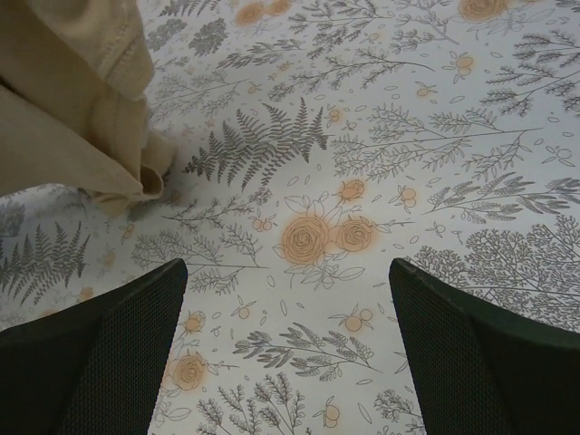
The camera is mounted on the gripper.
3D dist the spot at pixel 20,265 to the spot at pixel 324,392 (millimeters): 389
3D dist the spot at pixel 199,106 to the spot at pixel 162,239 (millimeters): 161
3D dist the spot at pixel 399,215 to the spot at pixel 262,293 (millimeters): 124
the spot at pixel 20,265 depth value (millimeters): 415
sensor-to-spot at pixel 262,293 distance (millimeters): 287
